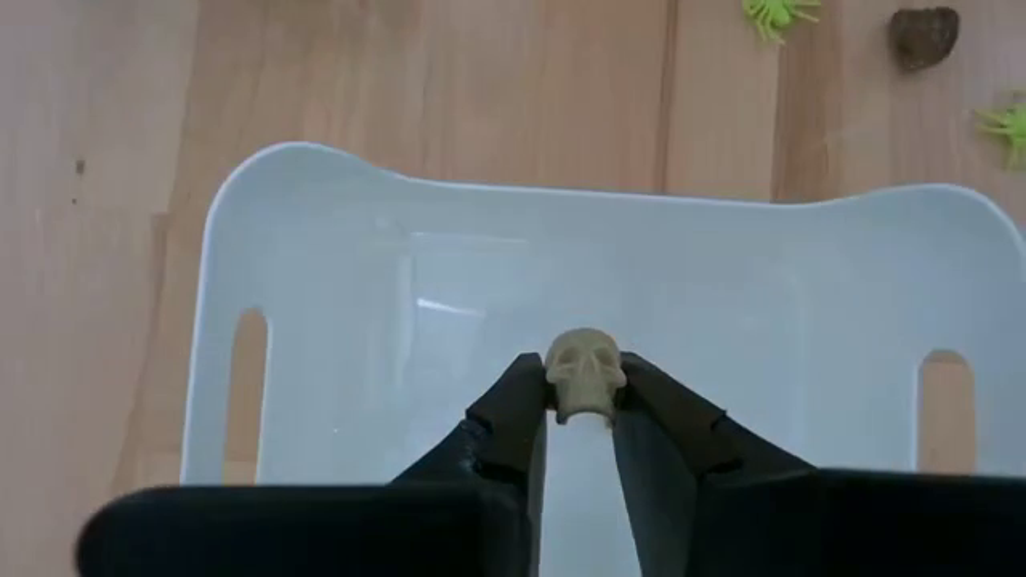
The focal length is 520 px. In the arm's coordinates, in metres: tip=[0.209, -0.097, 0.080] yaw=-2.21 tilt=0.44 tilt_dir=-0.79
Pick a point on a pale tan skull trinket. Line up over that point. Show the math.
Pale tan skull trinket: at (581, 369)
Spot straight below the gripper: (565, 384)
Gap right in the image ≈ 0.001 m
Gap up in the image ≈ 0.004 m
Image right, in the arm's axes = (cos(yaw), sin(yaw)) = (cos(-2.21), sin(-2.21)) = (-0.597, -0.803)
Image up, in the arm's axes = (-sin(yaw), cos(yaw)) = (0.803, -0.597)
Move = gap right · image right + gap up · image up = 0.001 · (-0.597, -0.803) + 0.004 · (0.803, -0.597) = (0.003, -0.003) m
Goal = tip + move = (0.209, -0.097) + (0.003, -0.003) = (0.212, -0.100) m
Length of the move = √(0.003² + (-0.003)²) = 0.004 m
Lined up to begin with (within 0.02 m)? 0.004 < 0.02, so yes
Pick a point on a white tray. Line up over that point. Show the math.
White tray: at (347, 321)
Spot straight below the gripper: (565, 384)
Gap right in the image ≈ -0.069 m
Gap up in the image ≈ 0.017 m
Image right, in the arm's axes = (cos(yaw), sin(yaw)) = (cos(-2.21), sin(-2.21)) = (-0.597, -0.803)
Image up, in the arm's axes = (-sin(yaw), cos(yaw)) = (0.803, -0.597)
Move = gap right · image right + gap up · image up = -0.069 · (-0.597, -0.803) + 0.017 · (0.803, -0.597) = (0.055, 0.045) m
Goal = tip + move = (0.209, -0.097) + (0.055, 0.045) = (0.264, -0.052) m
Length of the move = √(0.055² + 0.045²) = 0.071 m
Lined up to begin with (within 0.02 m)? 0.071 ≥ 0.02, so no
